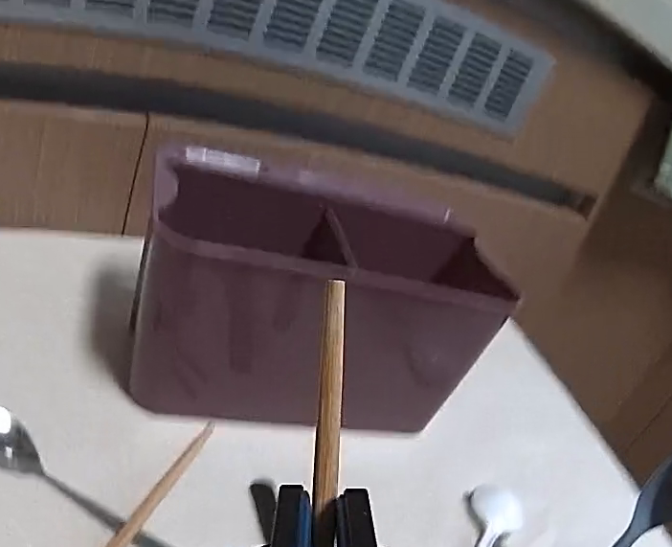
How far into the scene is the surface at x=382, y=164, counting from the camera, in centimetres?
Approximately 44.7 centimetres.
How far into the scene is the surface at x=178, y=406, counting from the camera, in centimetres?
Approximately 27.9 centimetres.
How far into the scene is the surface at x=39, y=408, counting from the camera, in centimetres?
Approximately 25.1 centimetres.
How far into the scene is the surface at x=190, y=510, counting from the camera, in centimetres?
Approximately 24.1 centimetres.
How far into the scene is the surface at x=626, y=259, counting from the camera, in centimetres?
Approximately 64.7 centimetres.
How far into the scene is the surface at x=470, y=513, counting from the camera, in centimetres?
Approximately 30.2 centimetres.
